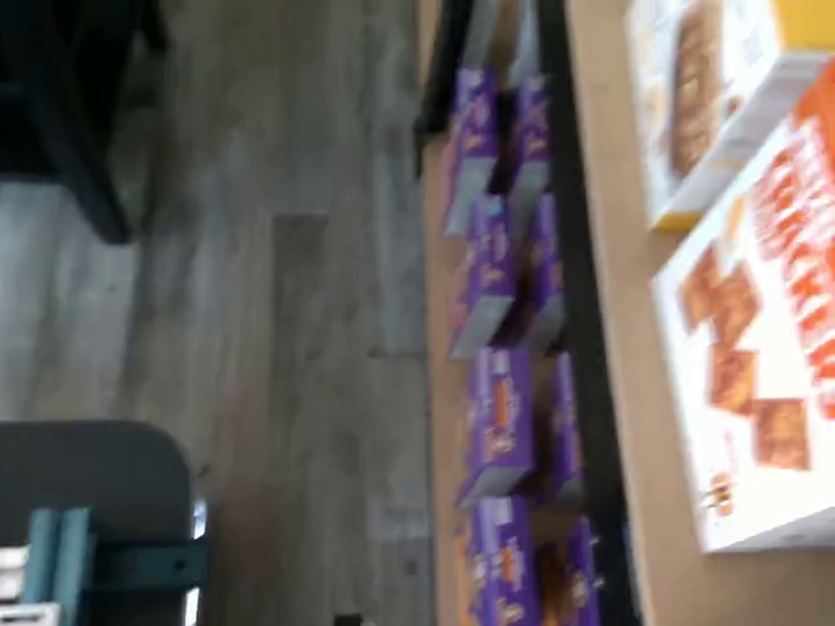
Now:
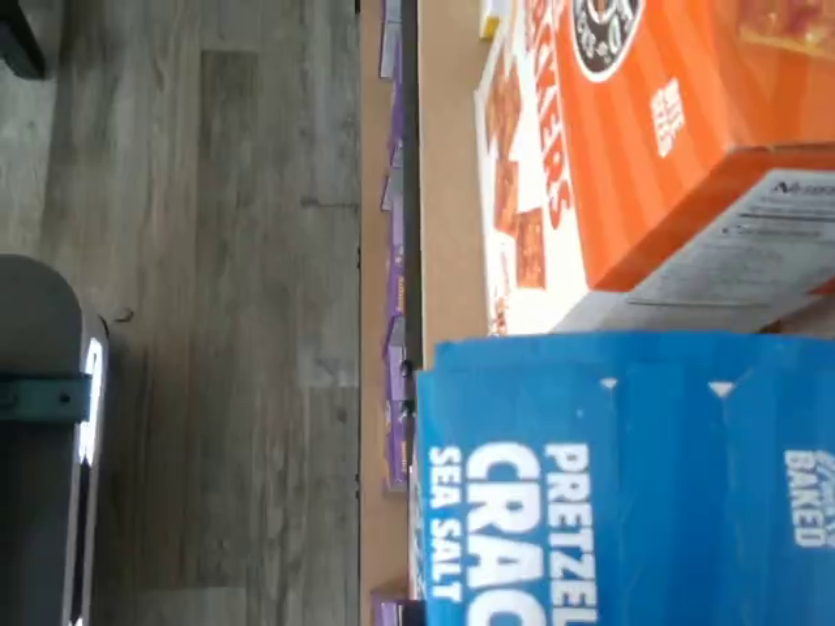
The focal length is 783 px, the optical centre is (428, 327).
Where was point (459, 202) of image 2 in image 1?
[652, 378]
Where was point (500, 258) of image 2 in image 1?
[720, 436]
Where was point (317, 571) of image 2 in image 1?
out of view
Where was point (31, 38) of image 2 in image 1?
[119, 207]
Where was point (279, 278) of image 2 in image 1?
[349, 429]
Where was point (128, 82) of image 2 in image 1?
[205, 246]
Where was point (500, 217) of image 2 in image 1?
[718, 396]
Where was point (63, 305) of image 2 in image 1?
[175, 466]
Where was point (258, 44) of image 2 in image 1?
[326, 210]
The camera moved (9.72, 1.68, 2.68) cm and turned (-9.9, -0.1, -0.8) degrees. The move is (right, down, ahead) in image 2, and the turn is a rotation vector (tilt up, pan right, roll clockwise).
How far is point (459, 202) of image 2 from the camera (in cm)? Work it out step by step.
Match in image 1: (652, 378)
Lens distortion: small
With the camera's turn undone = (652, 378) rotated by (9.9, 0.1, 0.8) degrees = (654, 245)
Disparity in x = 654 - 459 = 195 px
Pixels from centre = 654 - 428 = 226 px
Depth = (focal length * move right - pixels from centre * move ahead) / disparity = (783 * 9.72 - 226 * 2.68) / 195 = (7610.76 - 605.68) / 195 = 7005.08 / 195 = 35.9 cm
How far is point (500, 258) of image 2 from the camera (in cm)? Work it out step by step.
Match in image 1: (720, 436)
Lens distortion: small
With the camera's turn undone = (720, 436) rotated by (9.9, 0.1, 0.8) degrees = (718, 304)
Disparity in x = 718 - 500 = 218 px
Pixels from centre = 718 - 428 = 290 px
Depth = (focal length * move right - pixels from centre * move ahead) / disparity = (783 * 9.72 - 290 * 2.68) / 218 = (7610.76 - 777.2) / 218 = 6833.56 / 218 = 31.3 cm
